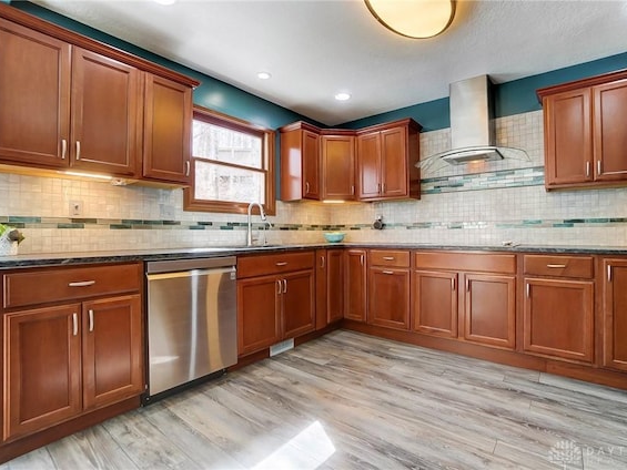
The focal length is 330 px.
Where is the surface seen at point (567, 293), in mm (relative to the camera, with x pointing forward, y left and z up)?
(2489, -1930, -441)

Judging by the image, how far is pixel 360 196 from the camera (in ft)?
13.1

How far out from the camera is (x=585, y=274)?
2414 mm

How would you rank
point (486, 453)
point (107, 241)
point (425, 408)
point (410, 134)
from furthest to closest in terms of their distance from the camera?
point (410, 134) > point (107, 241) > point (425, 408) > point (486, 453)

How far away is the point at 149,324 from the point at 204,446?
0.79 meters

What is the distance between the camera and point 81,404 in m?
1.78

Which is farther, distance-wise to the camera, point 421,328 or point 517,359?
point 421,328

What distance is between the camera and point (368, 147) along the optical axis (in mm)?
3920

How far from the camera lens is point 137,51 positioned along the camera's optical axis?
2.65 m

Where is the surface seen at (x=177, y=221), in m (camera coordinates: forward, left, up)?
(2.87, 1.18, 0.12)

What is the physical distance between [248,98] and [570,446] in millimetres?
3702

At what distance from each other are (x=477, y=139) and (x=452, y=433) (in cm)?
258

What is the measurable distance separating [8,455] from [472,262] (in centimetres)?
327

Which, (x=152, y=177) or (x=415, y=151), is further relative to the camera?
(x=415, y=151)

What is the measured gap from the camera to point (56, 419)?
1.71m

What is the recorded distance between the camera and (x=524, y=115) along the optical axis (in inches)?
126

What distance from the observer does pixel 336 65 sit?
2.94 m

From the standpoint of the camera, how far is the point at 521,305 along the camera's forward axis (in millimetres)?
2694

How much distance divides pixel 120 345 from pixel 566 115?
3.71 m

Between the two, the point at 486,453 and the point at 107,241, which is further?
the point at 107,241

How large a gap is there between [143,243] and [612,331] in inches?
139

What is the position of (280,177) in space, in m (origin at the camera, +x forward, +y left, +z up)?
(3.90, 0.39, 0.68)

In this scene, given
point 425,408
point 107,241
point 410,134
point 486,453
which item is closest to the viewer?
point 486,453
